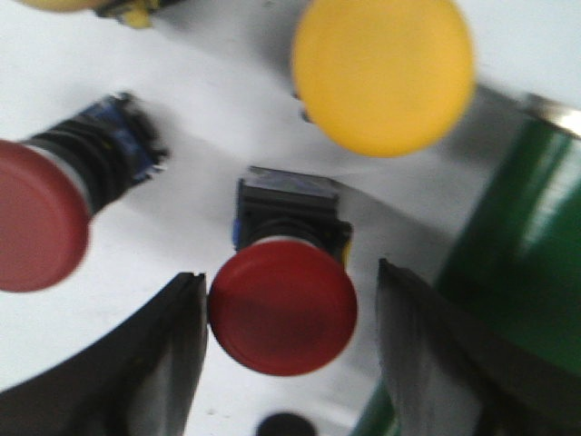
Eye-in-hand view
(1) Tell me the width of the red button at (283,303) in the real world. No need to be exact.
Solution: 38 mm
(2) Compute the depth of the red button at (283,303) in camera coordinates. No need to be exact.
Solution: 112 mm
